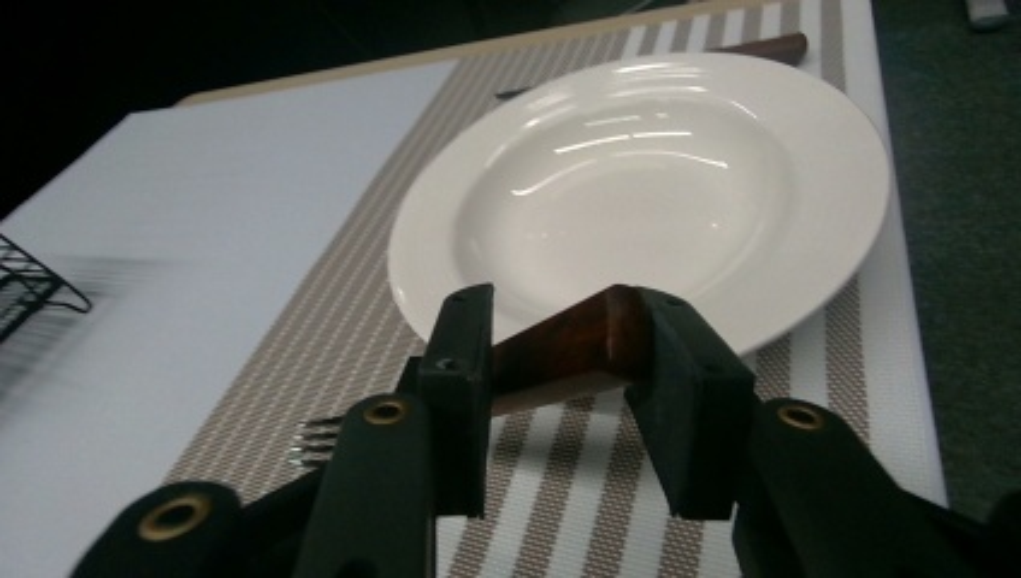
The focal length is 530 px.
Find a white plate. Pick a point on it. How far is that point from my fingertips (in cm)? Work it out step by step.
Where the fingertips would meet: pixel (551, 319), depth ≈ 11.2 cm
White plate: pixel (677, 174), depth ≈ 26.7 cm
Ahead = object depth - fingertip depth = 26.7 - 11.2 = 15.5 cm
Right of the fingertips ≈ 7.7 cm
Down from the fingertips ≈ -6.5 cm
Straight-line distance = √(ahead² + right² + down²) = √(15.5² + 7.7² + (-6.5)²) = 18.5 cm
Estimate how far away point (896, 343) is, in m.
0.184
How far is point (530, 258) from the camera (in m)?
0.263
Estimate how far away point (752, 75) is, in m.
0.255
